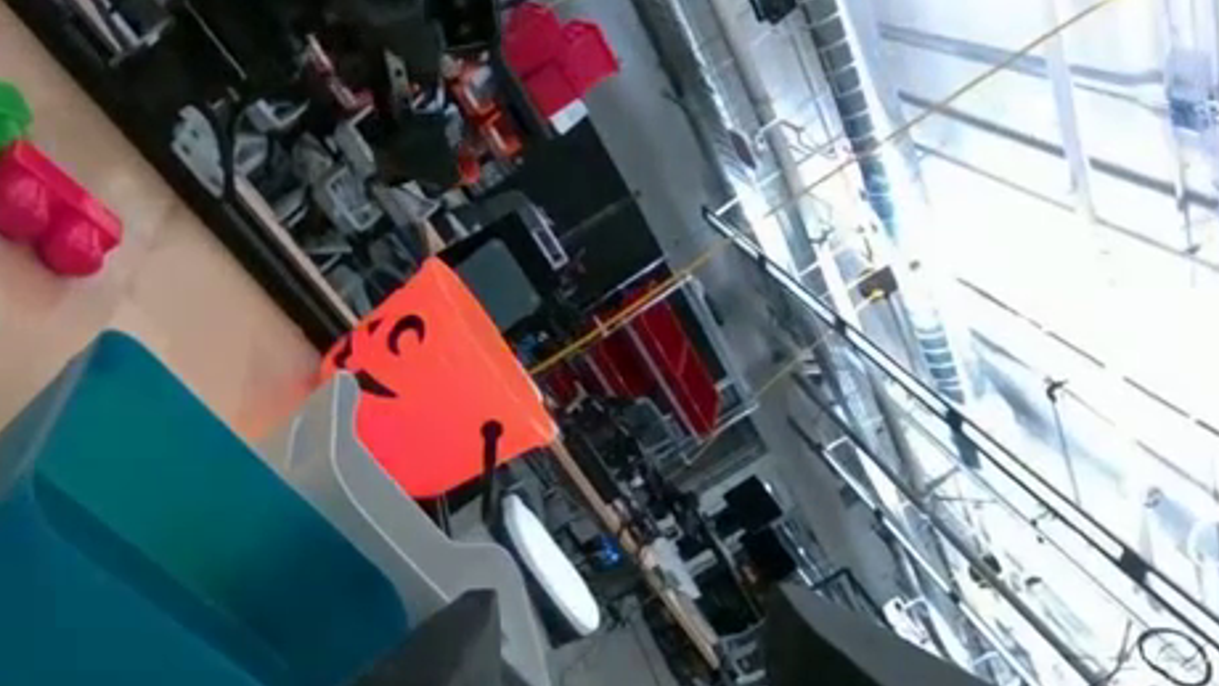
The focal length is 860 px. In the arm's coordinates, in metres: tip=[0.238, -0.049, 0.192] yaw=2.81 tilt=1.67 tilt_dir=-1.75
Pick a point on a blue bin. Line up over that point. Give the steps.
Blue bin: pixel (120, 602)
Where the gripper would land: below the picture
Gap right in the picture ≈ -0.041 m
Gap up in the picture ≈ 0.125 m
Picture right, in the arm's axes = (cos(yaw), sin(yaw)) = (cos(2.81), sin(2.81)) = (-0.946, 0.326)
Picture up, in the arm's axes = (-sin(yaw), cos(yaw)) = (-0.326, -0.946)
Move = gap right × picture right + gap up × picture up = -0.041 × (-0.946, 0.326) + 0.125 × (-0.326, -0.946) = (-0.002, -0.132) m
New position = tip + move = (0.238, -0.049) + (-0.002, -0.132) = (0.236, -0.181) m
Distance to move = √((-0.002)² + (-0.132)²) = 0.132 m
Already lined up (within 0.02 m)? 0.132 ≥ 0.02, so no
